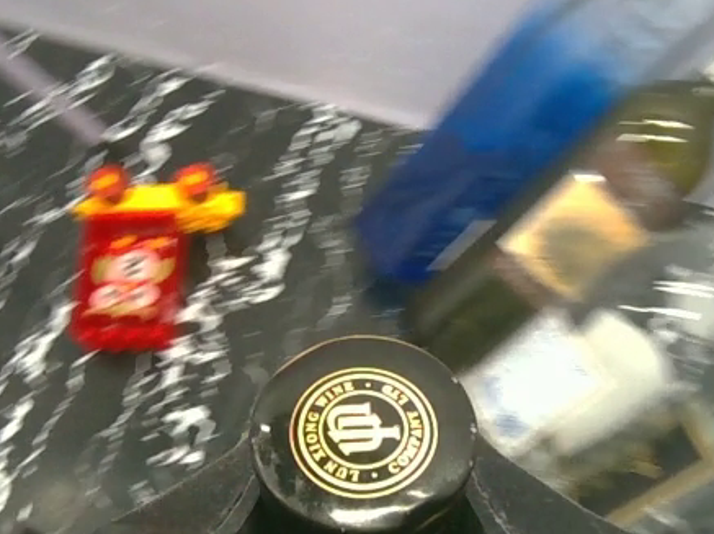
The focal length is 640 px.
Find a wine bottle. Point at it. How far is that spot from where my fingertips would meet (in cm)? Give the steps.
Where the fingertips would meet: at (367, 416), depth: about 14.9 cm
Wine bottle: at (624, 186), depth: about 34.1 cm
Forward = object depth - fingertip depth = 34.1 - 14.9 = 19.2 cm
Right of the fingertips: about 13.6 cm
Down from the fingertips: about -9.7 cm
Straight-line distance = sqrt(forward^2 + right^2 + down^2) = sqrt(19.2^2 + 13.6^2 + (-9.7)^2) = 25.4 cm
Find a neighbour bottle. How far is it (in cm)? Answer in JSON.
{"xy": [696, 304], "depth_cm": 30.7}
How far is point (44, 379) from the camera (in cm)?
44.8
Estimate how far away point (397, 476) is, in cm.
7.7
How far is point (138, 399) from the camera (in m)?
0.441
